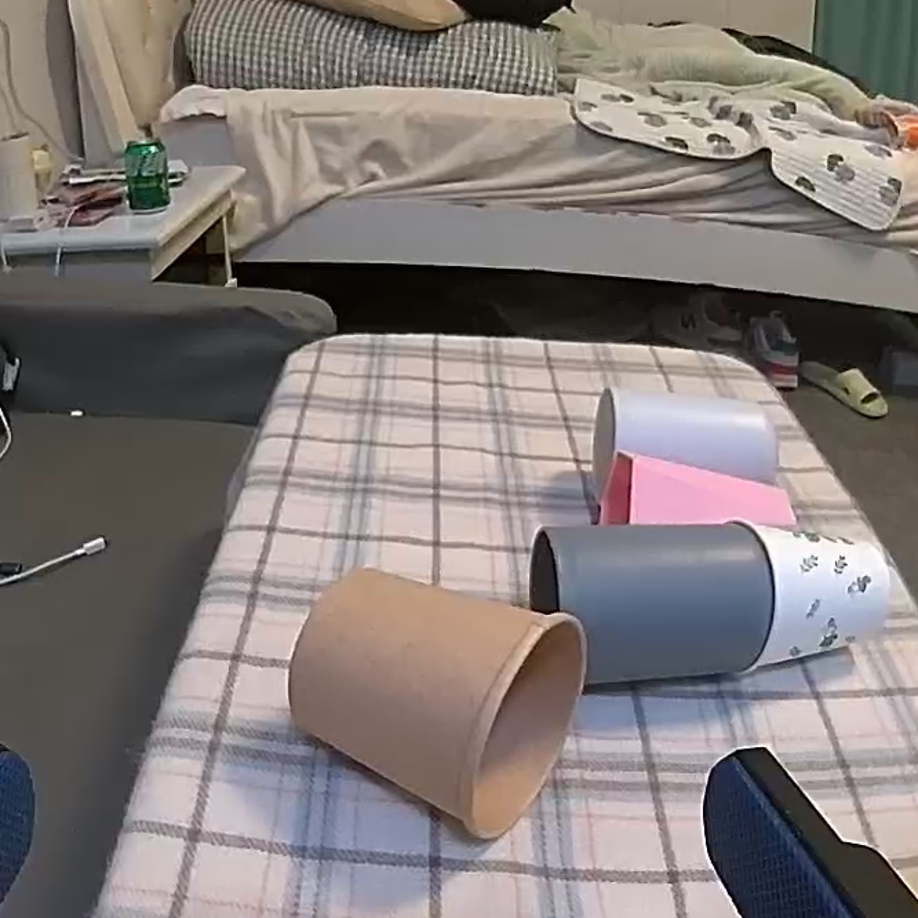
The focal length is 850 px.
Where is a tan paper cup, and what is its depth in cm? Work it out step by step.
Location: (436, 699)
Endpoints: (401, 790), (461, 592)
Size in pixels = √((461 - 401)² + (790 - 592)²) = 207 px
Physical size ≈ 7.5 cm
Distance from the camera = focal length × physical size / size in pixels = 850 × 7.5 / 207 = 30.8 cm
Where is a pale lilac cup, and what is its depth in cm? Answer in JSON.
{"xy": [688, 430], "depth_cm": 45.3}
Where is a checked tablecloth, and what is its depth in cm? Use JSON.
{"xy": [399, 896], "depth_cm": 28.9}
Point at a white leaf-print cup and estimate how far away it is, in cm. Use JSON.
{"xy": [829, 593], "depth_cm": 34.8}
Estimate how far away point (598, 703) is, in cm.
36.7
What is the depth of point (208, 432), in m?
1.00
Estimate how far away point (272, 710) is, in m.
0.37
